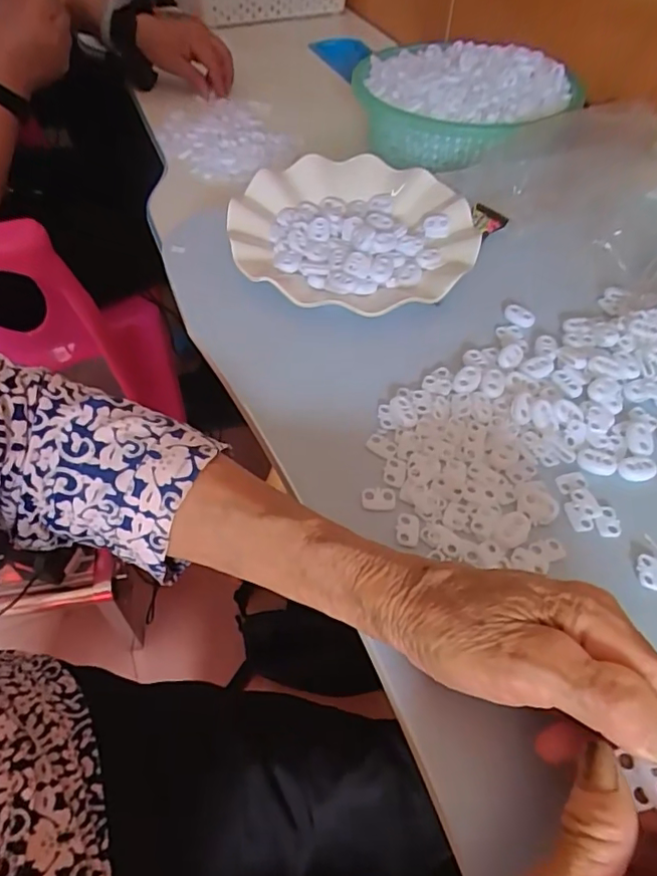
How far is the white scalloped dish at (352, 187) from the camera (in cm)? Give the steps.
Opposite edges: (226, 214), (479, 253)
True size ≈ 19.5 cm
Apparent size = sqrt((479 - 226)^2 + (253 - 214)^2) = 256 px
Focal length ≈ 570 px
Depth = focal length * true size / apparent size = 570 * 19.5 / 256 = 43.4 cm
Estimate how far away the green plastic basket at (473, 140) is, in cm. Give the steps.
Opposite edges: (351, 77), (581, 106)
True size ≈ 24.2 cm
Apparent size = sqrt((581 - 351)^2 + (106 - 77)^2) = 232 px
Depth = focal length * true size / apparent size = 570 * 24.2 / 232 = 59.5 cm
